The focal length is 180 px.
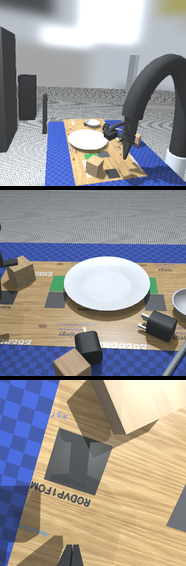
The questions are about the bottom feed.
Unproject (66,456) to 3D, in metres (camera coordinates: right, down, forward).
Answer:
(-0.023, -0.014, 0.151)

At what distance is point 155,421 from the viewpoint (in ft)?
0.483

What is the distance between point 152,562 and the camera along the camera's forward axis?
17.5 cm

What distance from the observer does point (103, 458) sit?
0.152m

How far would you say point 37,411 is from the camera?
0.470ft

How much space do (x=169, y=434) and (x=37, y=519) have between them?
13.7cm

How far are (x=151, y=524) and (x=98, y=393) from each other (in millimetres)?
123

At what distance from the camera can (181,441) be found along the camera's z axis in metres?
0.151

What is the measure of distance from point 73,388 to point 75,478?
0.240 feet

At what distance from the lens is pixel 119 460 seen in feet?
0.502

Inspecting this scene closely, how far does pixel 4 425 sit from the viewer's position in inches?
5.70

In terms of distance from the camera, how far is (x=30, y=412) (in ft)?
0.470

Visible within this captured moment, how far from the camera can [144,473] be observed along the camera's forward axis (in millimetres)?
156

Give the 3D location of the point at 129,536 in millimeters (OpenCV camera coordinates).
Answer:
(35, 60, 168)

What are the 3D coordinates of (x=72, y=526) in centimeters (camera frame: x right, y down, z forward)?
(-1.9, 4.9, 16.4)

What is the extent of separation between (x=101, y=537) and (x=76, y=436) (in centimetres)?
9.6
